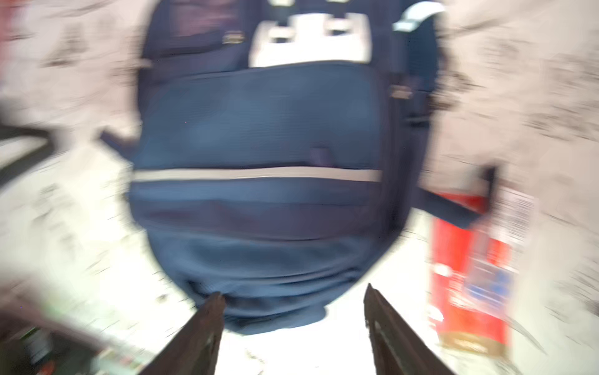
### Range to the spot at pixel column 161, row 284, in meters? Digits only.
0.302

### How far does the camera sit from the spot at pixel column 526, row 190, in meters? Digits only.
0.244

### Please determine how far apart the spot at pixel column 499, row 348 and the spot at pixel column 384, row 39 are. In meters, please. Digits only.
0.335

